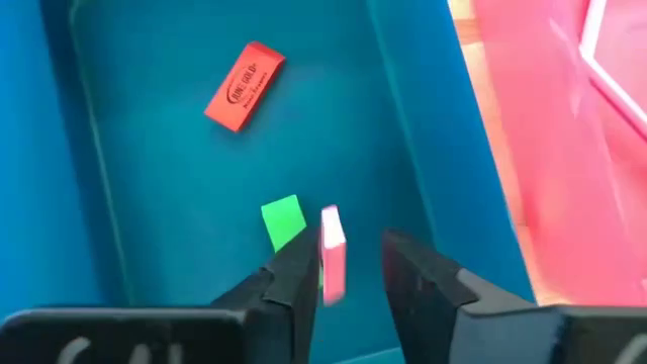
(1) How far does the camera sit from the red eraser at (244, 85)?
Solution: Close to 172mm.
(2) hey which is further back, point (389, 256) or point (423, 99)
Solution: The more distant is point (423, 99).
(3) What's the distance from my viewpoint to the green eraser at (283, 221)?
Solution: 172mm from the camera.
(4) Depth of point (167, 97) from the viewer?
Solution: That's 181mm.
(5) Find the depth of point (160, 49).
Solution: The depth is 182mm.
